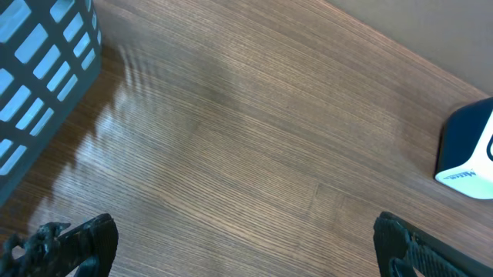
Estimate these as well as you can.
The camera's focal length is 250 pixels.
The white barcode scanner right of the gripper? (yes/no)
yes
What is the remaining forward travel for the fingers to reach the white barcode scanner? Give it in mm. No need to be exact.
about 198 mm
